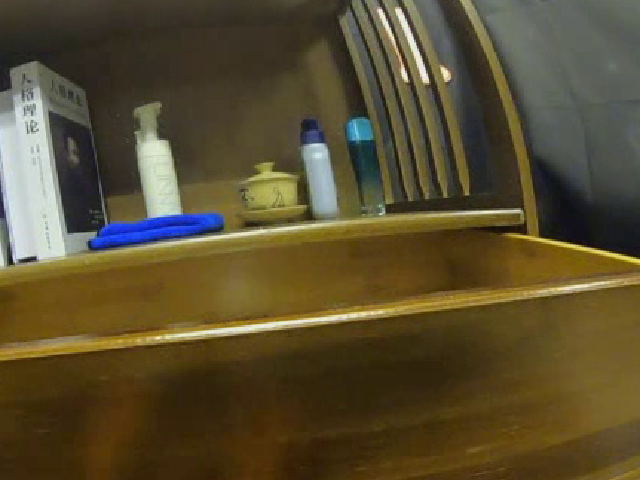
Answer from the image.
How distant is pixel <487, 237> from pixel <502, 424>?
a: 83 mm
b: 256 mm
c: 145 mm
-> b
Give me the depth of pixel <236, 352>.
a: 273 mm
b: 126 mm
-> b
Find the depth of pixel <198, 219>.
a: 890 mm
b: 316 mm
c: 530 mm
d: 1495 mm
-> c
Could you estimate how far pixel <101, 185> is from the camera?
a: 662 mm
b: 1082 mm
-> a
